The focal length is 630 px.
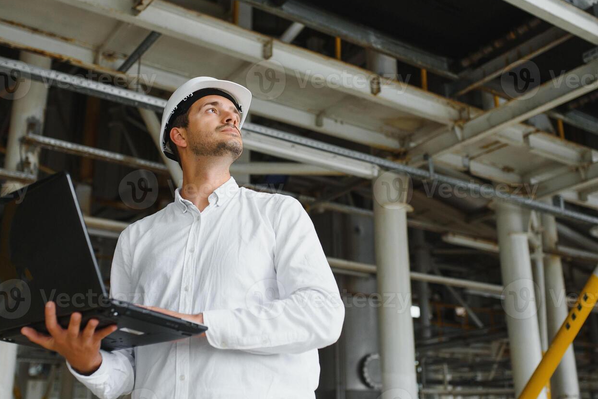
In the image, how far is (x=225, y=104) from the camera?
225cm

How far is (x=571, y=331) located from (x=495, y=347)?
10.5 metres

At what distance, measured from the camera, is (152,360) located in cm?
183

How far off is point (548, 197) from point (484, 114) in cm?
210

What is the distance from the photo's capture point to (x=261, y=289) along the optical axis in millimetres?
1842

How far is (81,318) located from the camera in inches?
59.2

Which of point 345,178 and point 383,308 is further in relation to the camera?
point 345,178

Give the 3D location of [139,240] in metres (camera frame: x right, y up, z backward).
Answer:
(-0.54, -0.14, -2.12)

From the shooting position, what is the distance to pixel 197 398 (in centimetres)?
166

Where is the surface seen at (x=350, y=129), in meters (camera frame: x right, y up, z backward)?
(0.53, 0.72, -6.46)

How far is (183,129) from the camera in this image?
89.2 inches

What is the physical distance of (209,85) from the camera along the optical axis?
2302mm

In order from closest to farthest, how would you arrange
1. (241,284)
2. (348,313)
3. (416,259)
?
(241,284) < (348,313) < (416,259)

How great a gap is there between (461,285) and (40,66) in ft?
25.2

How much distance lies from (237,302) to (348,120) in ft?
15.7

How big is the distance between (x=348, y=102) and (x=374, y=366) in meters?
4.91

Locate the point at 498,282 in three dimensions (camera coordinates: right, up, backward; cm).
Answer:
(578, -240, -1819)

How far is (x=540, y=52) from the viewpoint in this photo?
17.7 feet

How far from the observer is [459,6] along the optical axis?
5096 mm

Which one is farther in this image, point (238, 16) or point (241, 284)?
point (238, 16)

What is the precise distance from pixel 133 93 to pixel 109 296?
3356mm

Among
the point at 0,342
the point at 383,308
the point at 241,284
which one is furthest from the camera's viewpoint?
the point at 383,308

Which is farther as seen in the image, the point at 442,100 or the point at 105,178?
the point at 105,178
